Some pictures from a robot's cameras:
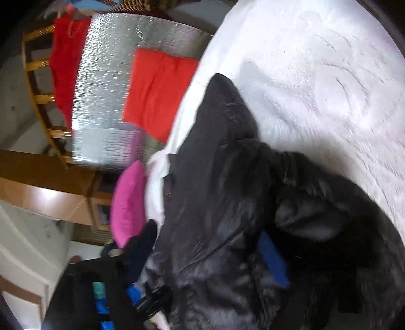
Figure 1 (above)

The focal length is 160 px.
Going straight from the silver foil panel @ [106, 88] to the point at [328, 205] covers 36.8 inches.
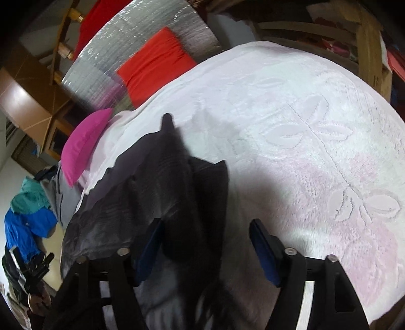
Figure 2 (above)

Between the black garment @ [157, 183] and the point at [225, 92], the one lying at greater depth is the point at [225, 92].
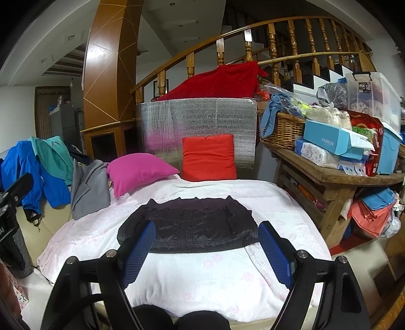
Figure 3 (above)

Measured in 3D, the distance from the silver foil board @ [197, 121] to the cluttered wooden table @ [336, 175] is 41.6 inches.
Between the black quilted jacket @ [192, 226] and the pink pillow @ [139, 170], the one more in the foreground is the black quilted jacket.
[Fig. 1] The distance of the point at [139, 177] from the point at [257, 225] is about 20.2 inches.
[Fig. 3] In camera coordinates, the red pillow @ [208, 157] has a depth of 45.8 inches.
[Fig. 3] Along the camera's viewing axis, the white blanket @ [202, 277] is 16.1 inches out.
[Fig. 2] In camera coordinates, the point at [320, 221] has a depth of 4.0 inches.
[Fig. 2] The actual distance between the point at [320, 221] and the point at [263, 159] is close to 3.6 inches.
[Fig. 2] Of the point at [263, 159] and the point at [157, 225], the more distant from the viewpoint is the point at [263, 159].
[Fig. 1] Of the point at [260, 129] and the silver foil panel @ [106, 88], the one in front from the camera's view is the point at [260, 129].
